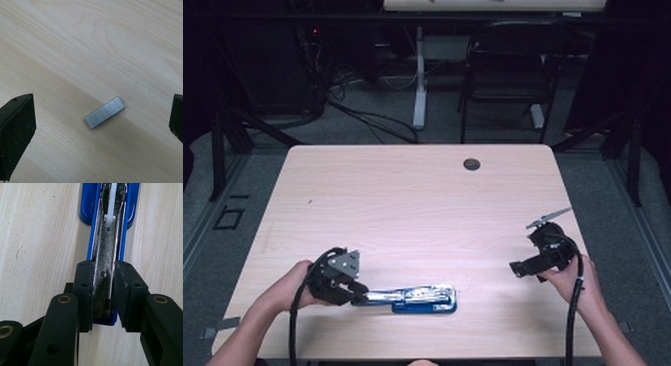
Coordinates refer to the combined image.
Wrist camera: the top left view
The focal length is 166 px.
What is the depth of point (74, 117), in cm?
15.6
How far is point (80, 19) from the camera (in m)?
0.173
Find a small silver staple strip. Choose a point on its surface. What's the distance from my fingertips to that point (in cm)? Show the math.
Where the fingertips would meet: pixel (101, 101), depth ~ 11.2 cm
Small silver staple strip: pixel (106, 112), depth ~ 14.8 cm
Forward = object depth - fingertip depth = 14.8 - 11.2 = 3.6 cm
Right of the fingertips ~ 0.7 cm
Down from the fingertips ~ 1.2 cm
Distance = sqrt(forward**2 + right**2 + down**2) = sqrt(3.6**2 + 0.7**2 + 1.2**2) = 3.9 cm
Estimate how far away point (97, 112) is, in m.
0.148
